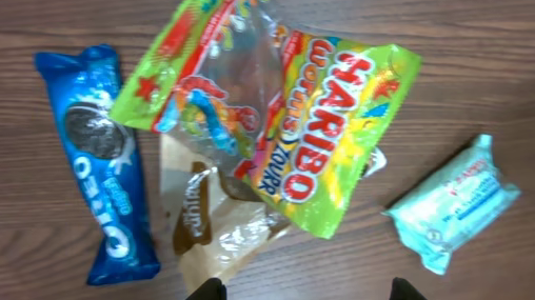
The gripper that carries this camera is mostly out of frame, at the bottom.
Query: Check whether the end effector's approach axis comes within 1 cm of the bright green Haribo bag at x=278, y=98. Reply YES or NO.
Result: NO.
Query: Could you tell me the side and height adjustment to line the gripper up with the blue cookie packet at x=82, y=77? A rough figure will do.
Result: For a straight-on approach to the blue cookie packet at x=82, y=77, shift the end effector 16 cm to the left and 3 cm up.
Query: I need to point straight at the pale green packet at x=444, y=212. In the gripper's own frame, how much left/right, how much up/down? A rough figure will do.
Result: To line the gripper up with the pale green packet at x=444, y=212 in its own frame, it should move 13 cm to the right and 10 cm down.
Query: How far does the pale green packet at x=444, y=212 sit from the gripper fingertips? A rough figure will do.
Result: The distance separating the pale green packet at x=444, y=212 from the fingertips is 26 cm.
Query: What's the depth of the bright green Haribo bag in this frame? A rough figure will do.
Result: The bright green Haribo bag is at a depth of 23 cm.
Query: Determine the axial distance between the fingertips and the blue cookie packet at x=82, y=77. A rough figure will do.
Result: The approach depth from the fingertips to the blue cookie packet at x=82, y=77 is about 19 cm.
